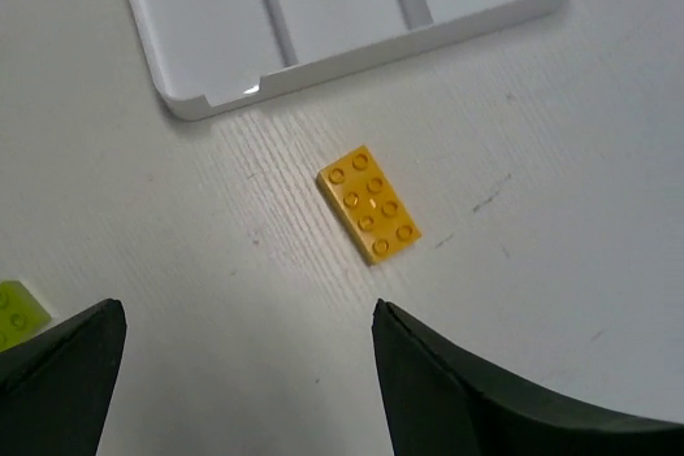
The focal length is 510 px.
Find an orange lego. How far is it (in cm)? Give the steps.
Location: (354, 185)
Endpoints: (338, 160), (396, 252)
Span in the image = √((396 - 338)² + (252 - 160)²) = 109 px
Actual span ≈ 6.3 cm
Depth = focal length × actual span / span in the image = 510 × 6.3 / 109 = 29.5 cm
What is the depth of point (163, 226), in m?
0.311
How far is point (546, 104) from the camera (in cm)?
31.6
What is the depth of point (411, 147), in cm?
31.4
